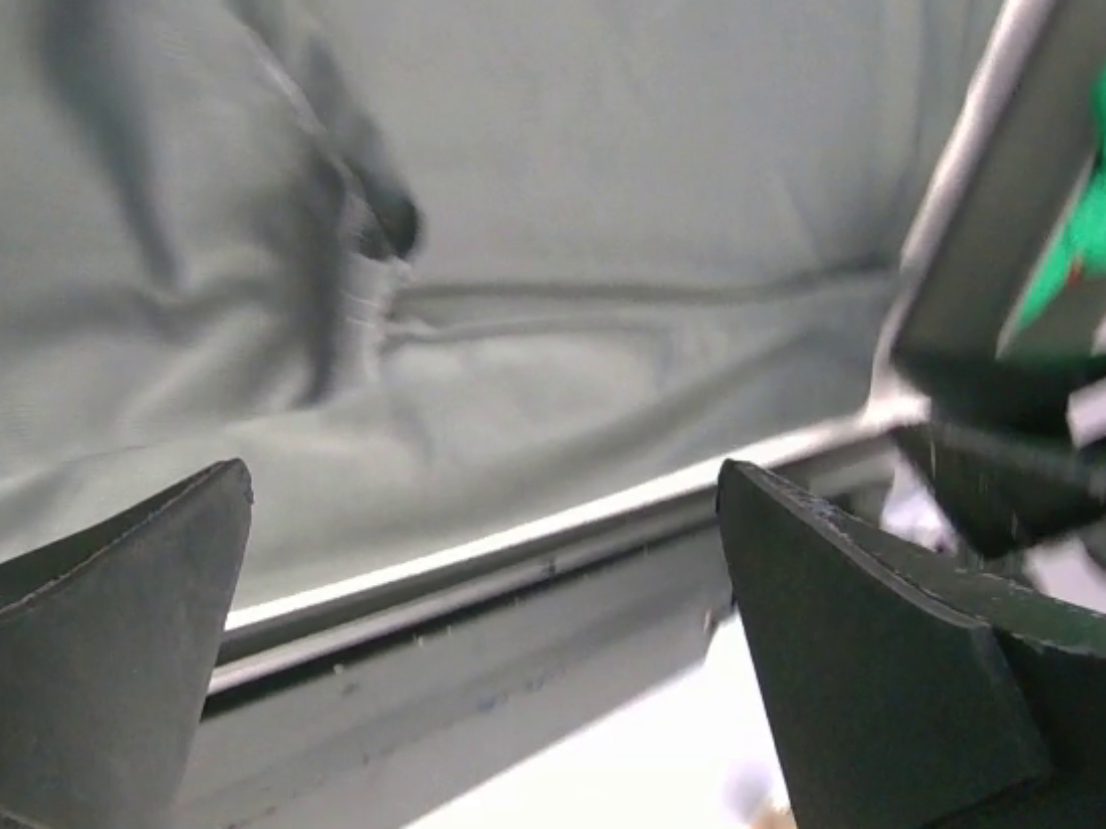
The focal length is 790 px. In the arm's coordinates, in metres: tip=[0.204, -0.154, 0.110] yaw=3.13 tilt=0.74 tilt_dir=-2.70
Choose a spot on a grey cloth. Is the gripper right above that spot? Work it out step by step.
Grey cloth: pixel (137, 111)
Going straight down, the gripper lands at: (257, 297)
Gap right in the picture ≈ -0.019 m
Gap up in the picture ≈ 0.052 m
Picture right, in the arm's axes = (cos(yaw), sin(yaw)) = (cos(3.13), sin(3.13)) = (-1.000, 0.012)
Picture up, in the arm's axes = (-sin(yaw), cos(yaw)) = (-0.012, -1.000)
Move = gap right × picture right + gap up × picture up = -0.019 × (-1.000, 0.012) + 0.052 × (-0.012, -1.000) = (0.018, -0.052) m
Target = tip + move = (0.204, -0.154) + (0.018, -0.052) = (0.222, -0.206) m
Length of the move = √(0.018² + (-0.052)²) = 0.055 m
Lined up (within 0.02 m)? 0.055 ≥ 0.02, so no
